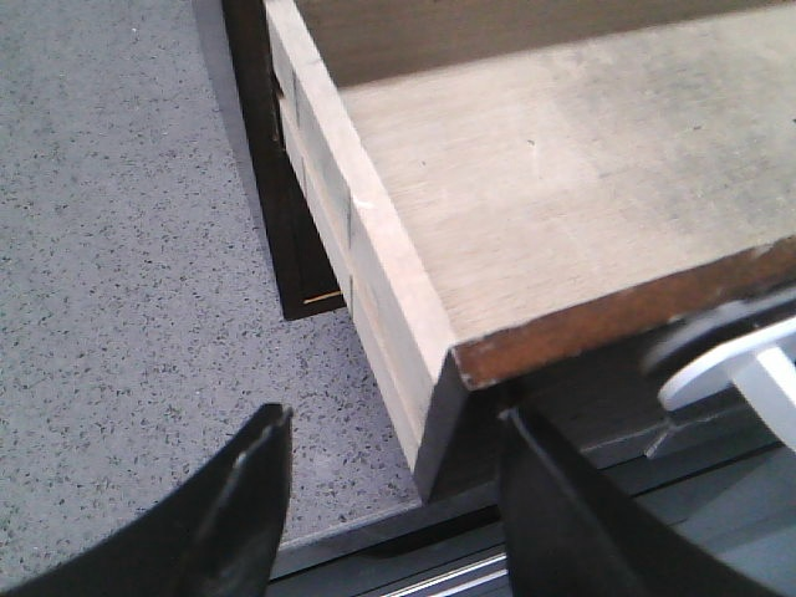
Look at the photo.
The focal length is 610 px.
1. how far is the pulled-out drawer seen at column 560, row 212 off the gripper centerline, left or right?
6.3 cm right.
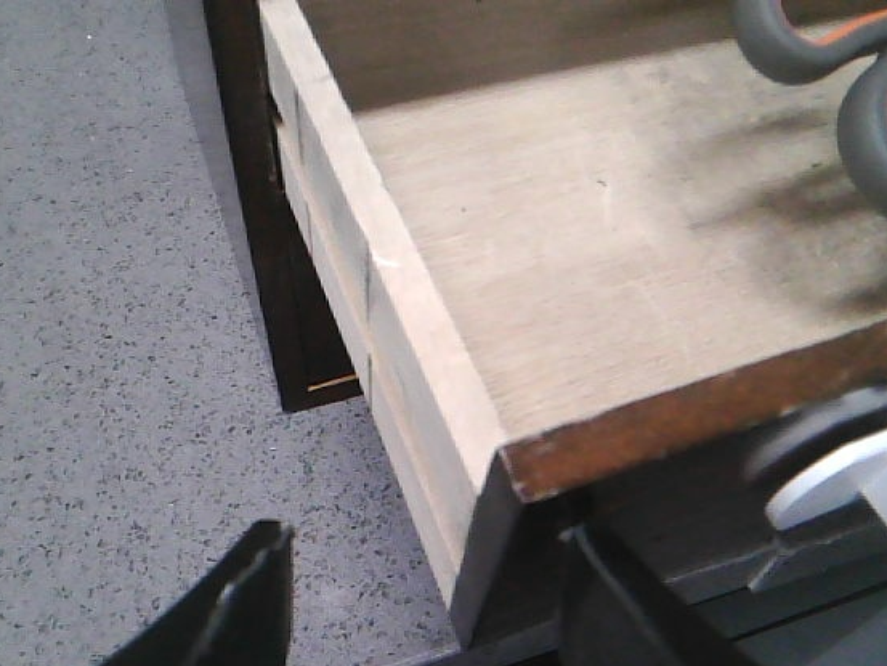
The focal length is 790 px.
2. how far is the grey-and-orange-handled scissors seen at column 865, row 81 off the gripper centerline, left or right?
10.5 cm right.
